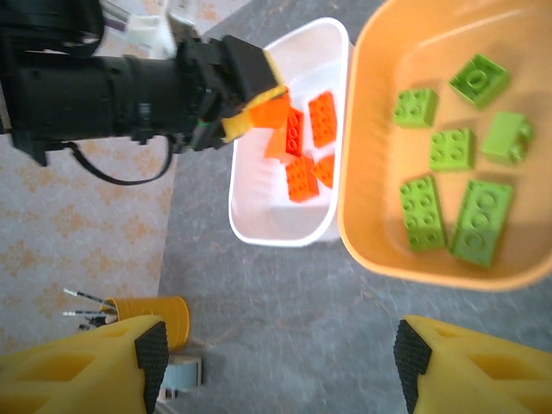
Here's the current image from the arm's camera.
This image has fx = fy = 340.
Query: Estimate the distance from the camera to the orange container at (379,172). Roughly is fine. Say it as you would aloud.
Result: thirteen inches
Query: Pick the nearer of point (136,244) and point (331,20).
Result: point (331,20)
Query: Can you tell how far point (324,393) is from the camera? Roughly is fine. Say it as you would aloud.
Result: fourteen inches
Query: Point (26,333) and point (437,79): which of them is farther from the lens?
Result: point (26,333)
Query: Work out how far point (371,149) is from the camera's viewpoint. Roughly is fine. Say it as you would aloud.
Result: thirteen inches
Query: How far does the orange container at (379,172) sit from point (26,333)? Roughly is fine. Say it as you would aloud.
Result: twenty-five inches
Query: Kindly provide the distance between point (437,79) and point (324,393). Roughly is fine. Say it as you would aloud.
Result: thirteen inches
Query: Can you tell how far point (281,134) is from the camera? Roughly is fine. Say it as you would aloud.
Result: sixteen inches
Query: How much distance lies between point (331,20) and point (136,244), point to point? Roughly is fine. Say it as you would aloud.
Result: twenty-two inches
